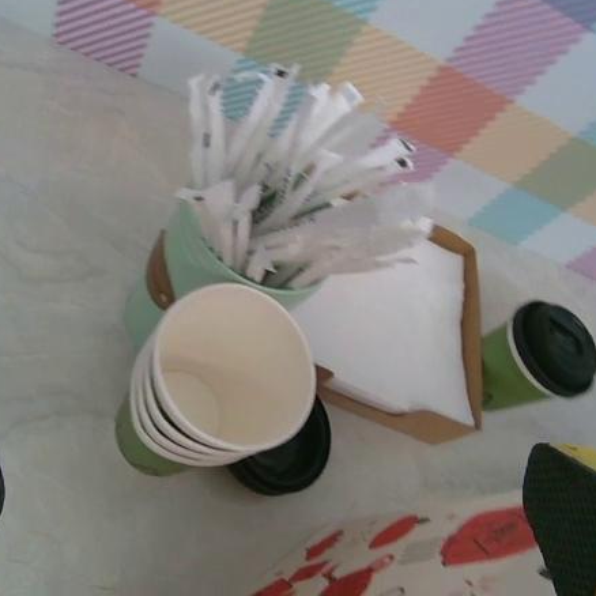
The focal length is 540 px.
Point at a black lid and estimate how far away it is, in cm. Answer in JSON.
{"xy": [555, 344], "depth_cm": 44.6}
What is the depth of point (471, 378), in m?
0.487
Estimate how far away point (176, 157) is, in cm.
53.0
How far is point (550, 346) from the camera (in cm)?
44.0
